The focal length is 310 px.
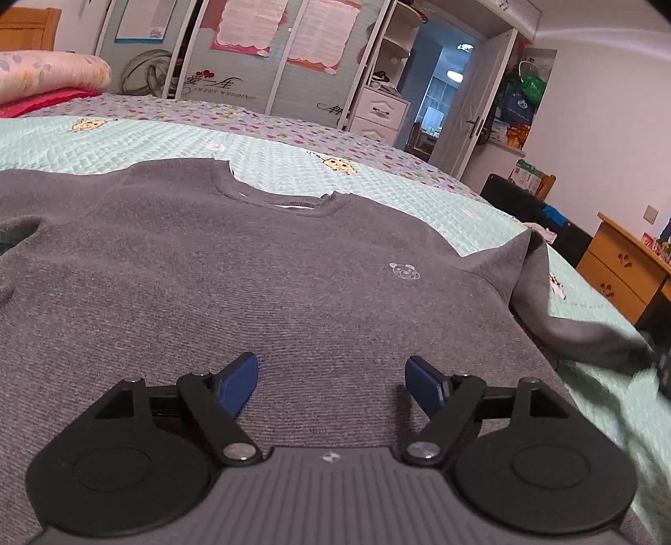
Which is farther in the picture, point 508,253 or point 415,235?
point 415,235

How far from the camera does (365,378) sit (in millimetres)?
157

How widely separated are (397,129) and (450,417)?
246.0 centimetres

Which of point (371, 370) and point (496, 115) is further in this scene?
point (496, 115)

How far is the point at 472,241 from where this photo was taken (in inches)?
18.91

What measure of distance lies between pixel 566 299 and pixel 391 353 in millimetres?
440

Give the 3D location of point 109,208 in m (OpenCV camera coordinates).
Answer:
(-0.180, -0.063, 0.203)

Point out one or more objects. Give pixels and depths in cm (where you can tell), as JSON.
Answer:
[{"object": "pillow", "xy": [50, 78]}, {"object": "bed", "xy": [126, 138], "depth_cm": 41.2}, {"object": "wooden dresser", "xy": [621, 268]}, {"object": "open door", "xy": [470, 105], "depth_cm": 222.9}, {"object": "wardrobe", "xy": [252, 55], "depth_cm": 168.1}]

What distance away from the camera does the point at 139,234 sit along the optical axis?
192 mm

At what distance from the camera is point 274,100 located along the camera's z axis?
6.307ft

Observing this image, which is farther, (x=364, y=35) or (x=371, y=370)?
(x=364, y=35)

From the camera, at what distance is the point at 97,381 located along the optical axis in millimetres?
103

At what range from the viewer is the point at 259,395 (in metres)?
0.134

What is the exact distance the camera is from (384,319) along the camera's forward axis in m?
0.198

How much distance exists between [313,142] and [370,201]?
0.565m

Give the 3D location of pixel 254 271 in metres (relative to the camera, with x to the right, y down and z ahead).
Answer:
(-0.049, -0.009, 0.199)

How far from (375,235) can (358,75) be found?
219.9cm

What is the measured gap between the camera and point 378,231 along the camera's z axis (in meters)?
0.316
